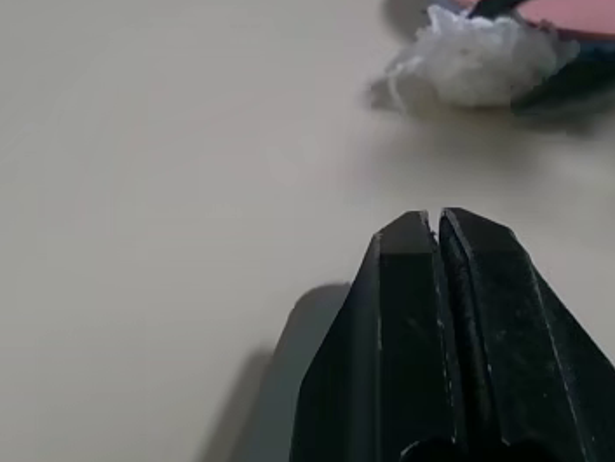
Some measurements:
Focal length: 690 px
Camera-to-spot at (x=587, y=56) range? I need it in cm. 28.8
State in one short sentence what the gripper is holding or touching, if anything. The gripper doesn't appear to be holding or touching anything.
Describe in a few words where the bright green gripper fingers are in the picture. Bottom right, but they're black, not green.
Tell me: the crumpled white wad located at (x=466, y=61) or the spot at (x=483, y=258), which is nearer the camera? spot at (x=483, y=258)
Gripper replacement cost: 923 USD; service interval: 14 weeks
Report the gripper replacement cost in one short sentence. The gripper replacement cost is 923 USD.
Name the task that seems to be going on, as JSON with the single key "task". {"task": "picking up or clearing items from a pale surface"}
